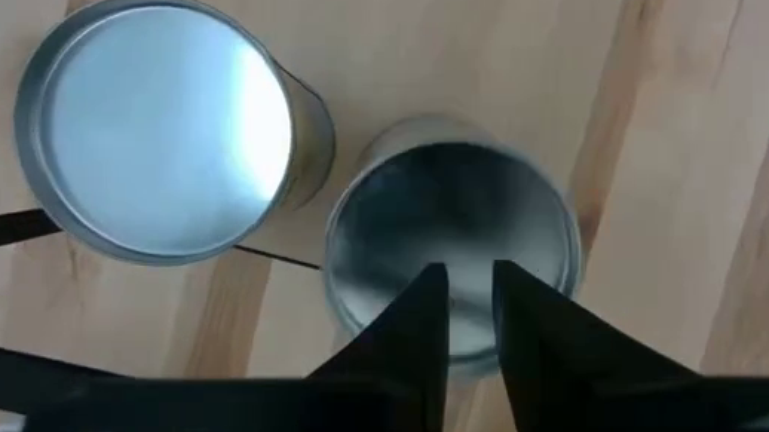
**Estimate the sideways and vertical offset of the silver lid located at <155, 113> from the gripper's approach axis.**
left by 8.0 cm, then up by 3.4 cm

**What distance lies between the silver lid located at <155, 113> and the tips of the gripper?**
about 9.1 cm

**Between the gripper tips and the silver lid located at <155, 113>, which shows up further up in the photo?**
the silver lid located at <155, 113>

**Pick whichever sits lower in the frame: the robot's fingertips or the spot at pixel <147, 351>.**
the spot at pixel <147, 351>

